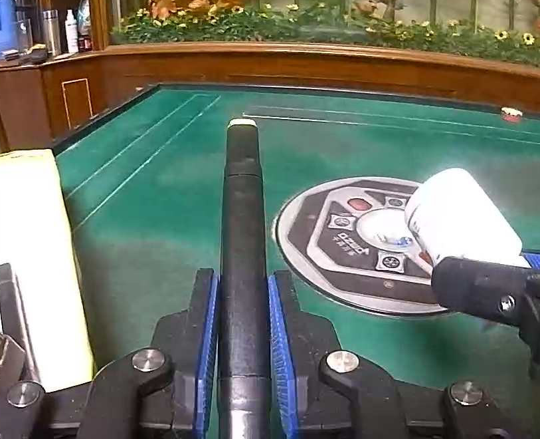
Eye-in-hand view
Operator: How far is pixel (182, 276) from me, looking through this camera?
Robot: ~0.280 m
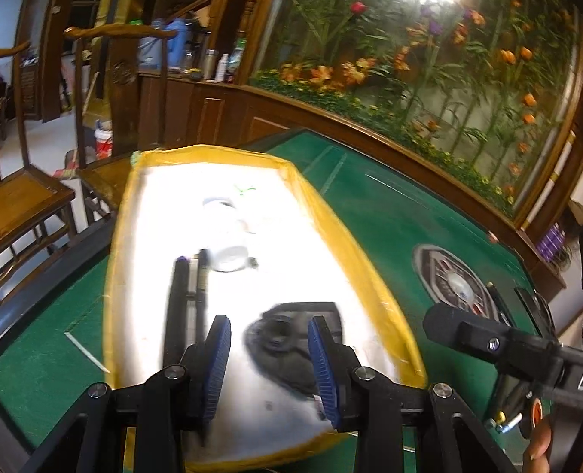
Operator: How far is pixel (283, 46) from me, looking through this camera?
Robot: ~1.189 m
